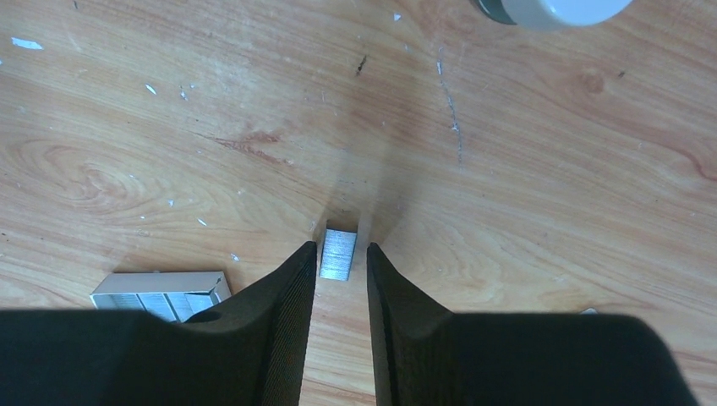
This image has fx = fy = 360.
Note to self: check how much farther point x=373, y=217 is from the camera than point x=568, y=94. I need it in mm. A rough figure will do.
29
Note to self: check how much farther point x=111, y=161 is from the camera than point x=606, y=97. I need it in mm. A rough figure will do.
21
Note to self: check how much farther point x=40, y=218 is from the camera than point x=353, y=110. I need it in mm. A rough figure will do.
31
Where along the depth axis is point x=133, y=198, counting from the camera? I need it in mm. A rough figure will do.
144
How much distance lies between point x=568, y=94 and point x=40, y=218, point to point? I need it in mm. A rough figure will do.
208
